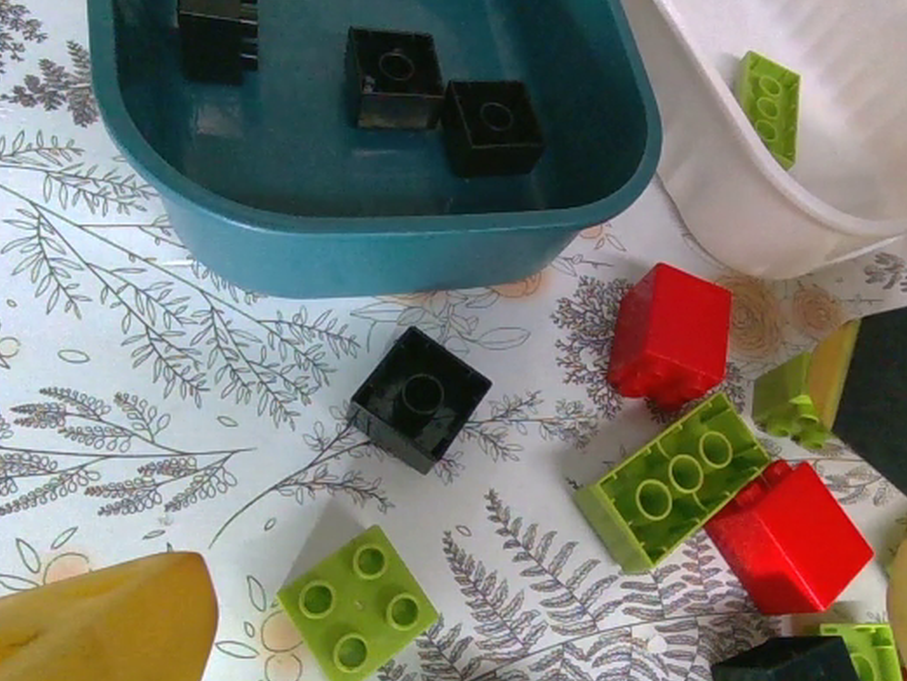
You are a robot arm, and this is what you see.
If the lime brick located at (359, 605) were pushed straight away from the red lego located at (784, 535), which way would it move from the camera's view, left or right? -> Left
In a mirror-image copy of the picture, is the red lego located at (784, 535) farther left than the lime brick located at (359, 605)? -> Yes
